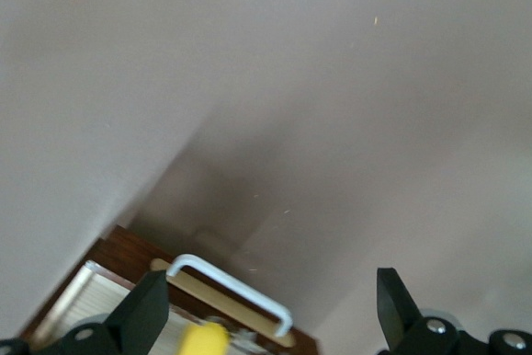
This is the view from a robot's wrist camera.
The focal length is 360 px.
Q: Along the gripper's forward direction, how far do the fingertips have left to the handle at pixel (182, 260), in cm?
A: 23.3 cm
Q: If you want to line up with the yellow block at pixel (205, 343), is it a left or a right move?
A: left
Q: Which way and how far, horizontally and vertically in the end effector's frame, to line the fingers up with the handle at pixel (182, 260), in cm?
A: left by 11.8 cm, down by 10.0 cm
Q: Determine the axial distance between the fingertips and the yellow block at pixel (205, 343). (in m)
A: 0.226 m
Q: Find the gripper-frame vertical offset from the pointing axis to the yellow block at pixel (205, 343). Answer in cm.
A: down by 19.9 cm
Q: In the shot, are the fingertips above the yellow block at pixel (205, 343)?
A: yes
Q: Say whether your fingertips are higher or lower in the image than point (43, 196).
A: lower
